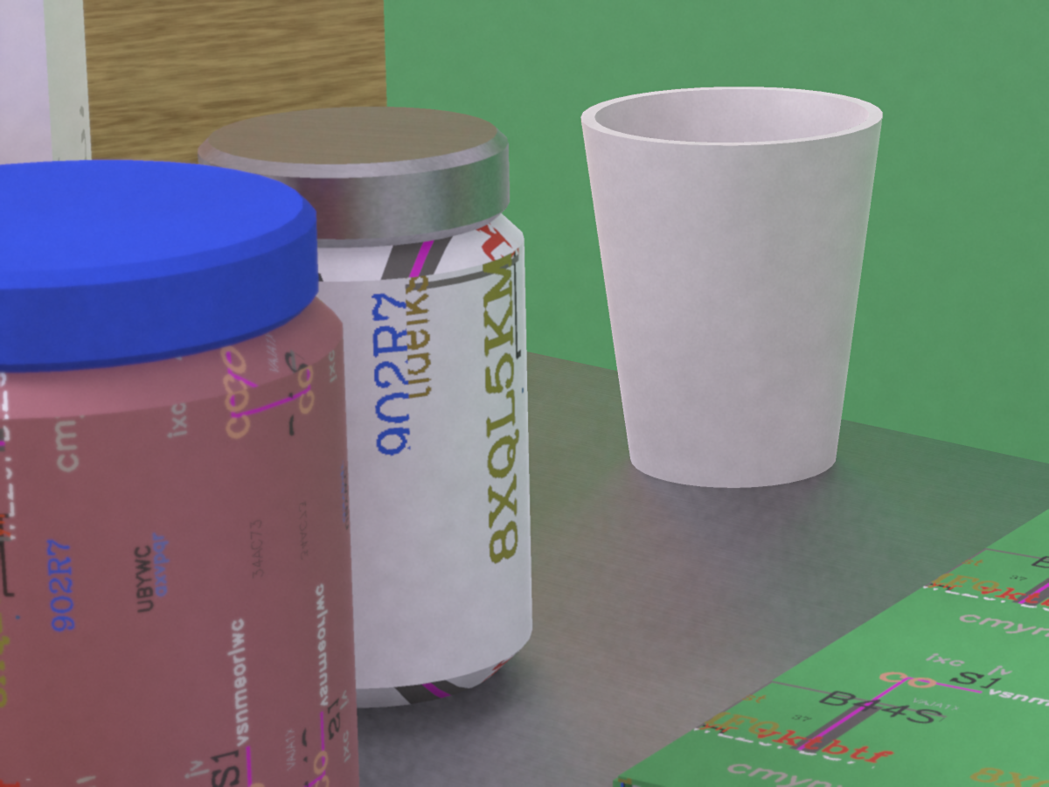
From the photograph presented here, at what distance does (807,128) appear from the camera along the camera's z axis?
78.2cm

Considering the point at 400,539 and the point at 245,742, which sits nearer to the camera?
the point at 245,742

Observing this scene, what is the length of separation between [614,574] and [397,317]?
0.12 m

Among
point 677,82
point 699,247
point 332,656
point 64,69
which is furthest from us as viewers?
point 677,82

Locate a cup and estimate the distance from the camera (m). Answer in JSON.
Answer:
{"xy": [732, 273], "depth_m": 0.738}

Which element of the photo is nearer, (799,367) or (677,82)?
(799,367)

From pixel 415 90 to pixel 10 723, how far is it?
88.5 cm

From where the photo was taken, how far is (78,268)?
1.598 ft

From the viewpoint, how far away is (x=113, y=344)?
48.9cm

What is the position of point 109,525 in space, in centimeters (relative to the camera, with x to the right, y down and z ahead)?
(-5.9, 1.9, 49.2)

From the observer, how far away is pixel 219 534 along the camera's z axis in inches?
19.71

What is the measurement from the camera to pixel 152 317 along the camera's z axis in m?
0.49

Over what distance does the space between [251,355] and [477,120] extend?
0.15m

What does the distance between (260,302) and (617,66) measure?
80.1 cm

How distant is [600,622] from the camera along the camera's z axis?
675 mm

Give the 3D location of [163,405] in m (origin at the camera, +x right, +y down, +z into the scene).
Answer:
(-0.051, 0.002, 0.491)

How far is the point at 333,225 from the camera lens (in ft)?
1.98

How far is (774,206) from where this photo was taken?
2.405ft
